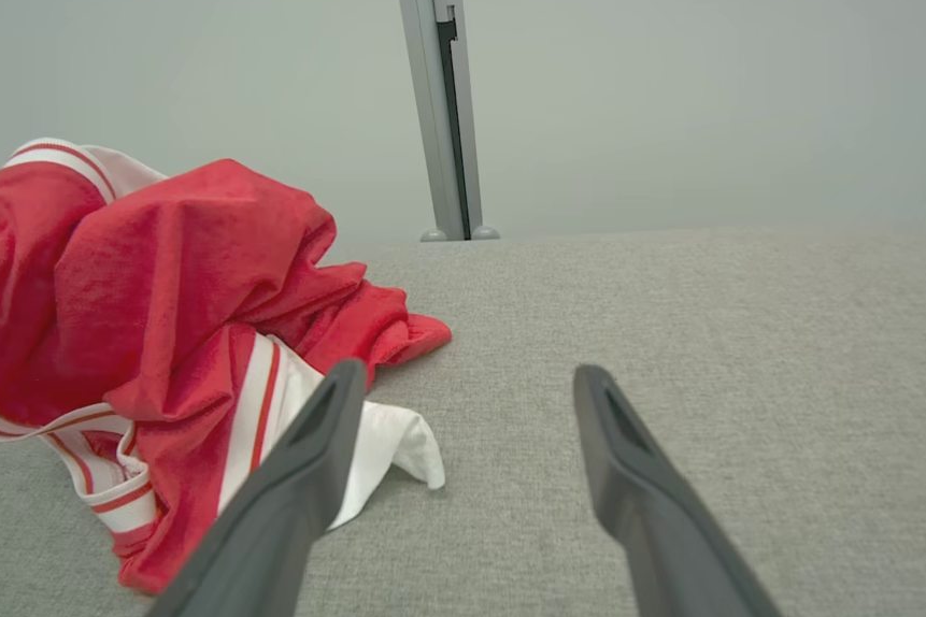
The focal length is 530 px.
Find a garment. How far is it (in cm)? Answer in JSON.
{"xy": [140, 336], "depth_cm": 20.6}
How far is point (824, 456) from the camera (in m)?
0.215
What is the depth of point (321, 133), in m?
0.663
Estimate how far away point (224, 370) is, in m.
0.214
